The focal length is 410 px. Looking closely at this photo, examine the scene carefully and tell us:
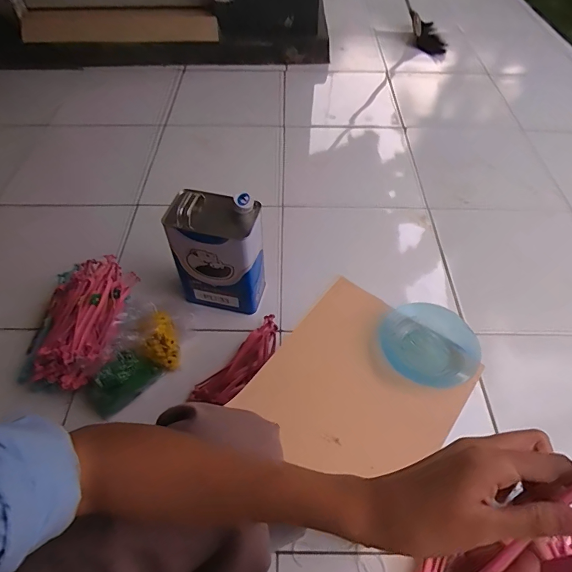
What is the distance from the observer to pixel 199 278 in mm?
814

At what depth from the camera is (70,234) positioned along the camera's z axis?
1100mm

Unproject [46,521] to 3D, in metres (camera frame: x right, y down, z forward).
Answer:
(-0.140, 0.138, 0.238)

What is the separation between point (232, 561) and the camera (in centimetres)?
33.0

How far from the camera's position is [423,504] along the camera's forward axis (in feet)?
0.753

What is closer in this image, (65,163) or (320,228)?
(320,228)

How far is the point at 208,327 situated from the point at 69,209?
53.4cm

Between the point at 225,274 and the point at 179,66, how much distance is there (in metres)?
1.048

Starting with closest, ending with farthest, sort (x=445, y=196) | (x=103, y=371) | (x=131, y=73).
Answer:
(x=103, y=371) < (x=445, y=196) < (x=131, y=73)

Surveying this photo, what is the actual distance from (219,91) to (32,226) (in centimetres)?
73.7

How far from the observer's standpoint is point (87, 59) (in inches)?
54.42

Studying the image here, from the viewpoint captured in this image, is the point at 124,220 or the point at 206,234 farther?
the point at 124,220

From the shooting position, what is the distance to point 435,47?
63.27 inches

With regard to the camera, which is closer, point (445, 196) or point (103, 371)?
point (103, 371)

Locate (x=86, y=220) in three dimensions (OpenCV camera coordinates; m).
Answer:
(-0.532, -0.173, 1.081)

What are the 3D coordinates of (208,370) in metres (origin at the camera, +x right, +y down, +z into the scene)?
(-0.162, 0.177, 0.848)

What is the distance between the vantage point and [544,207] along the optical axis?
104.0 centimetres

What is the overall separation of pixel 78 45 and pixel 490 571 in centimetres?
166.7

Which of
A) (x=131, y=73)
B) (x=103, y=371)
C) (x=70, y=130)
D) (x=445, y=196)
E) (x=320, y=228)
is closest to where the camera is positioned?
(x=103, y=371)

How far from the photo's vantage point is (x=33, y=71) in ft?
4.511

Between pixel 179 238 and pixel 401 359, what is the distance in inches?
17.17

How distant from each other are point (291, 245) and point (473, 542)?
83.7 centimetres

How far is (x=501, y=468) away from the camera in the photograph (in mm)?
225
